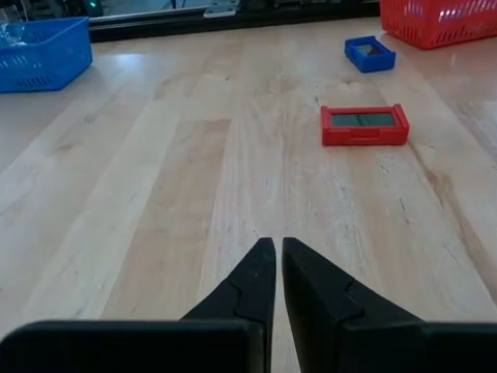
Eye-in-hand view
Can you tell me how I should move the hand, sideways, vertically and forward or back, to get to the red basket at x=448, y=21? In cm, please. Right 20.5cm, up 10.4cm, forward 29.4cm
